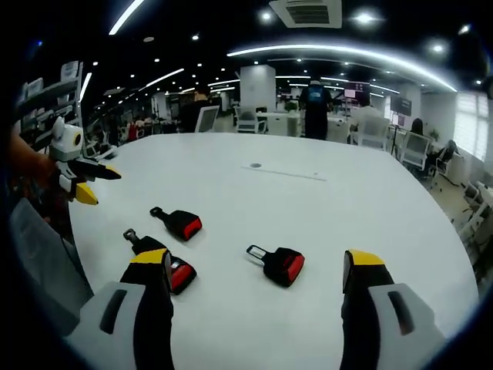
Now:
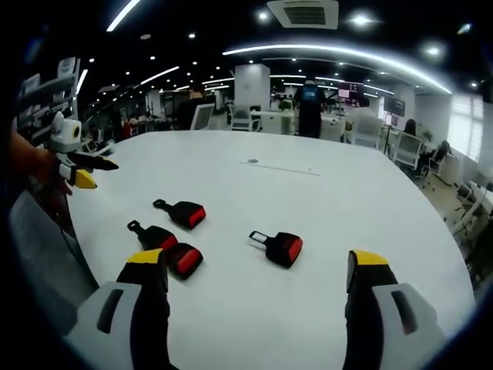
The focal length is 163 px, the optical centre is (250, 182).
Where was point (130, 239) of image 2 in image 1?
[126, 248]
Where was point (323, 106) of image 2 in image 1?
[329, 107]
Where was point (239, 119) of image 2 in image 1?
[245, 121]
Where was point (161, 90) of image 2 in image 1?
[167, 92]
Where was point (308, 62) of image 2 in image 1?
[313, 62]
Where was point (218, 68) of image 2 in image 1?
[223, 69]
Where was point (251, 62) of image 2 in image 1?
[256, 63]
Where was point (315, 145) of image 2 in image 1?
[320, 147]
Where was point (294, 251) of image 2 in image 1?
[294, 269]
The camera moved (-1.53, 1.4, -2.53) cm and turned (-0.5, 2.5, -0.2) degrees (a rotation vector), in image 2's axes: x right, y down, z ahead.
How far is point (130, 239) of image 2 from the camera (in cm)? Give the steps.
In image 1: (126, 248)
Lens distortion: too large to triangulate
Depth by eye: about 25.7 cm
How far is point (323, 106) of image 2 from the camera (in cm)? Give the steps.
In image 1: (329, 107)
Lens distortion: too large to triangulate
Depth by eye: about 259.0 cm
